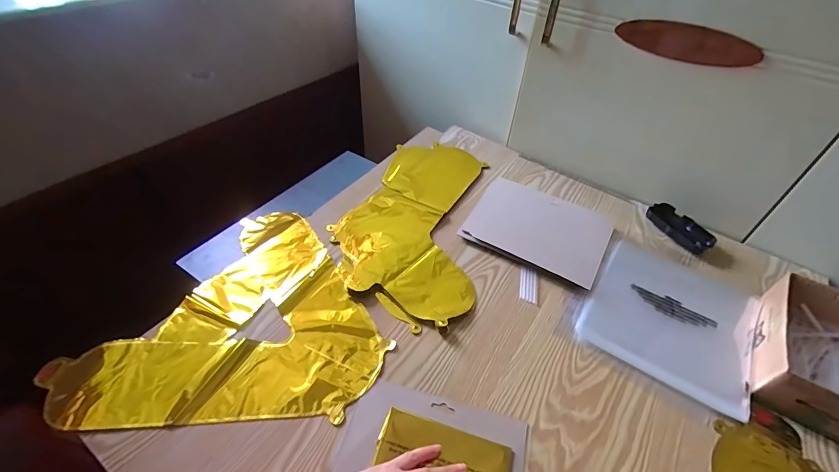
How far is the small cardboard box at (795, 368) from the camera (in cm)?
48.5
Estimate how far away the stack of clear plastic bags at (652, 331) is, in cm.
55.6
